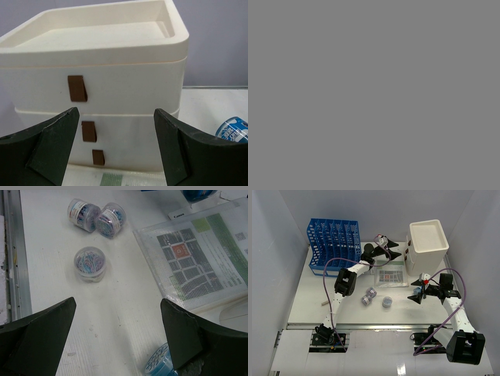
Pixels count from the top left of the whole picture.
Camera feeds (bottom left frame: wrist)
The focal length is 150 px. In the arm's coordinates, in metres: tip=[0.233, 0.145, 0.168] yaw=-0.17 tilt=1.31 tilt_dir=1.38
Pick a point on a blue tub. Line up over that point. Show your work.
Blue tub: pixel (158, 365)
Spot straight below the gripper: (113, 326)
Offset right in the picture ≈ 0.064 m
Offset up in the picture ≈ -0.062 m
Picture right, in the arm's axes = (cos(yaw), sin(yaw)) = (cos(-0.17), sin(-0.17)) = (0.986, -0.169)
Picture up, in the arm's axes = (-sin(yaw), cos(yaw)) = (0.169, 0.986)
Move = offset right × picture right + offset up × picture up = 0.064 × (0.986, -0.169) + (-0.062) × (0.169, 0.986) = (0.053, -0.072) m
Target = tip + move = (0.233, 0.145) + (0.053, -0.072) = (0.286, 0.073) m
Length of the move = √(0.053² + (-0.072)²) = 0.089 m
Lined up before moving (within 0.02 m)? 0.089 ≥ 0.02, so no
